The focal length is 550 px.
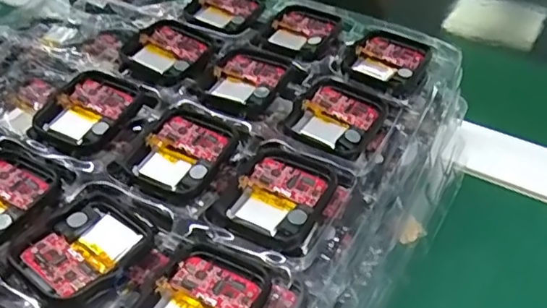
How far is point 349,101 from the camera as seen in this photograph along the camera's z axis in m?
0.263

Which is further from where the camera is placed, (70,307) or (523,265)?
(523,265)

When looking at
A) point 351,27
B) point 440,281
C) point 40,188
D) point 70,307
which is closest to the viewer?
point 70,307

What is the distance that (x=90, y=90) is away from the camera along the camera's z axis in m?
0.264

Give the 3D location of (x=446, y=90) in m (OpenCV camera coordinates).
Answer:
(0.089, -0.033, 0.282)

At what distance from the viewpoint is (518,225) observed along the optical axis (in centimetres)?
28.9

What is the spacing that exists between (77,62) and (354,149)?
0.155 meters

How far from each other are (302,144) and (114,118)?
0.286 feet

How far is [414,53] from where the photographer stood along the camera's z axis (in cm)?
29.3

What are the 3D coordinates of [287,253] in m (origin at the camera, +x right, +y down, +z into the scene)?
(0.005, 0.037, 0.204)

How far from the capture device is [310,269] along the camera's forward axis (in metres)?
0.203

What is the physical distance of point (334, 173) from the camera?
224 millimetres

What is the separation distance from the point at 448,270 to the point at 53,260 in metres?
0.177

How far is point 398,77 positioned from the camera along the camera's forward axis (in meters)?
0.280

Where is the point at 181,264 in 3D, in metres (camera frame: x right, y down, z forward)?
(-0.033, 0.040, 0.198)

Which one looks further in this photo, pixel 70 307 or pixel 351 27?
pixel 351 27

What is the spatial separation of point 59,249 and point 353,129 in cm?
13.1

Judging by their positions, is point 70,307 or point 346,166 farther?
point 346,166

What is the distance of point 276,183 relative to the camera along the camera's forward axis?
22.7cm

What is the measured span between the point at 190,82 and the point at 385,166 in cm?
10.3

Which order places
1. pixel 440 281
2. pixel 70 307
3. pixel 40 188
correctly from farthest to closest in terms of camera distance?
pixel 440 281 → pixel 40 188 → pixel 70 307

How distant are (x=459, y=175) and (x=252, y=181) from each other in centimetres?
14.3

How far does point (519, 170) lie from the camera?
0.316m
